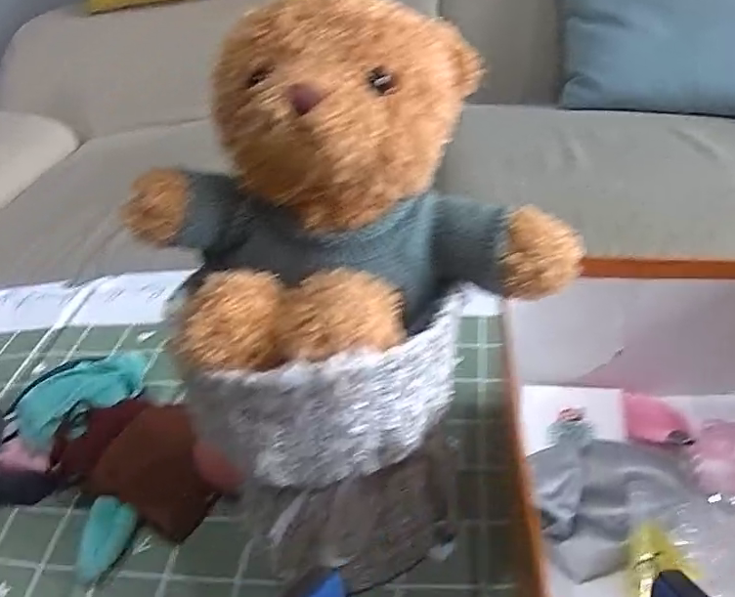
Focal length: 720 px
Where along the depth axis is the surface at (264, 436), counting from the camera, in m? Just the number.
0.31
From the camera's viewpoint, is the surface at (481, 96) closer in than the surface at (723, 504)? (Y/N)
N
Of the surface at (444, 596) and the surface at (622, 103), which lies nearer to the camera?
surface at (444, 596)
Is the distance from the camera to the surface at (540, 394) smaller than the distance from the camera to the surface at (553, 559)? (Y/N)
N
Could you work out the distance between the surface at (444, 596) and the surface at (481, 96), in m? Just the number.
1.08
what is distance between the surface at (553, 559) and the surface at (264, 436)
Report lengths in m. Just the number.
0.18
